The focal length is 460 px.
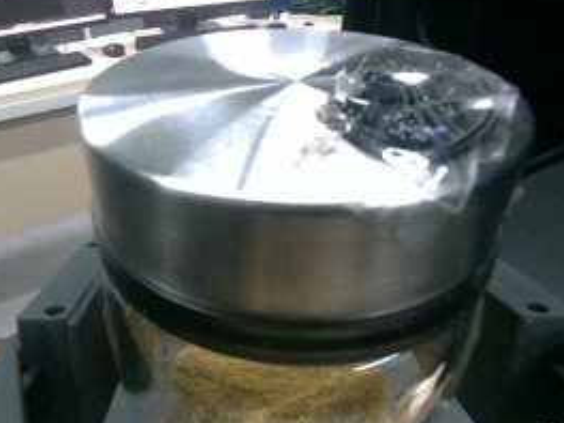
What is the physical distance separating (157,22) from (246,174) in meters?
1.864

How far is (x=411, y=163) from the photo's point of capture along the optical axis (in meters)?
0.057

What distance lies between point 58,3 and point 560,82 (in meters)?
1.507

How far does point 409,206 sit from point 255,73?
0.038 metres

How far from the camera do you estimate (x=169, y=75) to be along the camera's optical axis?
7.5cm

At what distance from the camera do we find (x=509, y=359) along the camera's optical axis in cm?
7.8

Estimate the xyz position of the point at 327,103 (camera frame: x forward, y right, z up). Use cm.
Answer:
(6.8, 0.6, 1.6)

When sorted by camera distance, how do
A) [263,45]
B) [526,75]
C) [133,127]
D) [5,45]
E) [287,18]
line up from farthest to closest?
[287,18]
[5,45]
[526,75]
[263,45]
[133,127]

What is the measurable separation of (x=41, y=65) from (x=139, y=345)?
156.4cm

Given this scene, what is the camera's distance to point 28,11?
1472 mm

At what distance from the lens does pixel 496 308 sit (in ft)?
0.263

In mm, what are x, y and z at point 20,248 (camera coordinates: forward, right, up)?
(1849, -1107, -158)

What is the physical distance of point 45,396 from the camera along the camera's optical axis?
0.070m

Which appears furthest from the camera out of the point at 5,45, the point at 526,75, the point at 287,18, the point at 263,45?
the point at 287,18

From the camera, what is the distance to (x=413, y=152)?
0.058 metres

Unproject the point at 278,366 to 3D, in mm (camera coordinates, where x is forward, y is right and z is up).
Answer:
(60, -1, -20)

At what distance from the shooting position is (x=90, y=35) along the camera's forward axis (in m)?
1.671

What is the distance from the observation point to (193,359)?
0.206ft

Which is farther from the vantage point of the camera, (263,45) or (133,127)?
(263,45)

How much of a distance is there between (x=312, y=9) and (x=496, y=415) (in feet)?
6.873

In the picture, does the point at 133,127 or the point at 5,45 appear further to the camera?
the point at 5,45

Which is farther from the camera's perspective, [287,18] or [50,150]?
[287,18]
